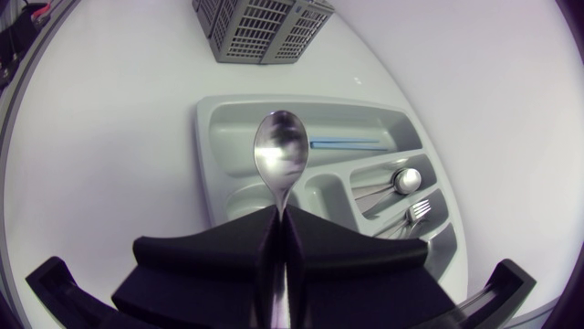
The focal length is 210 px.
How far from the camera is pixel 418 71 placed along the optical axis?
522mm

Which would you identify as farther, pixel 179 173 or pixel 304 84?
pixel 304 84

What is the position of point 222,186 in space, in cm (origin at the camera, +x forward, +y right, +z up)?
(14.6, -4.5, -2.4)

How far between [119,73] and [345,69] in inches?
16.71

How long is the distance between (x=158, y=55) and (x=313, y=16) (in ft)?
0.690

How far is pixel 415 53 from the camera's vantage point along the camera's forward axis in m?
0.512

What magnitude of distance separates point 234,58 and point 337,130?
6.91 inches

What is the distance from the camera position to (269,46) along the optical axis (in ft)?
0.831

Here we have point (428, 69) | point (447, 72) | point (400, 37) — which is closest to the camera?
point (447, 72)

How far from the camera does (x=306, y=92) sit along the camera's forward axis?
30.7 cm

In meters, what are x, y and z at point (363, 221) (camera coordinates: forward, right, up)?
(0.177, 0.075, -0.063)

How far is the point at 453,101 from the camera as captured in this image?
17.50 inches

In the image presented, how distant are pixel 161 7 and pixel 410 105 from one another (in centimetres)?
69.2

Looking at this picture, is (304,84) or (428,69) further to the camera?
(428,69)

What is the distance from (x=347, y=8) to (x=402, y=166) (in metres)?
0.723

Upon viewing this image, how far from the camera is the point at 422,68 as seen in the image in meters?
0.506

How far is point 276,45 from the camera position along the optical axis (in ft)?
0.840

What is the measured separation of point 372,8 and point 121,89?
0.811 meters

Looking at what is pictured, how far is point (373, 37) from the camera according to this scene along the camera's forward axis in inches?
24.44

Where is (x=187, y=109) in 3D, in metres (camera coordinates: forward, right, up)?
(0.199, -0.101, 0.047)

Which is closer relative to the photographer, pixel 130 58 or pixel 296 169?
pixel 296 169

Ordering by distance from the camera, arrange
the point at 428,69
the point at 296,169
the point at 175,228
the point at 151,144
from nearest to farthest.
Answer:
the point at 296,169, the point at 175,228, the point at 151,144, the point at 428,69

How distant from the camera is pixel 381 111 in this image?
302mm
